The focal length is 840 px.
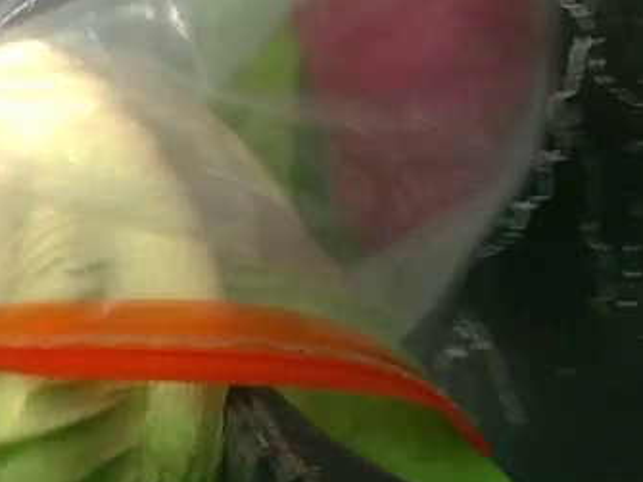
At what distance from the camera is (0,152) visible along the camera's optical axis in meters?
0.155

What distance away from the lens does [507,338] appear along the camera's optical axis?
303mm

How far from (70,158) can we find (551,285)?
0.185 meters

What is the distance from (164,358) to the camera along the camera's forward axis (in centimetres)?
12.7

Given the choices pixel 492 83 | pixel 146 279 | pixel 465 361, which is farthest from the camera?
pixel 465 361

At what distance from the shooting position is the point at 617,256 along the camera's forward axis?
277mm

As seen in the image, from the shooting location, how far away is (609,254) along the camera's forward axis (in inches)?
10.97

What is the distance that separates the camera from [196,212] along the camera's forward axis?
0.509 ft

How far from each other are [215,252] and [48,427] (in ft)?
0.152

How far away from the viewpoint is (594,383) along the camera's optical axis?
284 mm

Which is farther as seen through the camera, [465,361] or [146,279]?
[465,361]

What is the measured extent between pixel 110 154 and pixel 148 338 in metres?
0.044

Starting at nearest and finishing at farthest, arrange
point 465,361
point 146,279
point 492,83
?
1. point 146,279
2. point 492,83
3. point 465,361

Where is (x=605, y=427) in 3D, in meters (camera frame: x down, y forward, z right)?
(0.059, 0.282, 0.086)

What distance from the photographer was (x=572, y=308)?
28.7 centimetres

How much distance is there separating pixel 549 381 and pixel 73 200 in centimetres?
19.4

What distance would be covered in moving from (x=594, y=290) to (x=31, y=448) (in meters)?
0.206

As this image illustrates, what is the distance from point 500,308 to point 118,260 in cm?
18.8

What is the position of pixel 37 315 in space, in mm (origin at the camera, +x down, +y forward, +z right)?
(12, 131, -47)

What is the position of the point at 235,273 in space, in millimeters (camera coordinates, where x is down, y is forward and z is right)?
(6, 153, -16)

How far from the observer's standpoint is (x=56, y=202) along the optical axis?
0.148 m
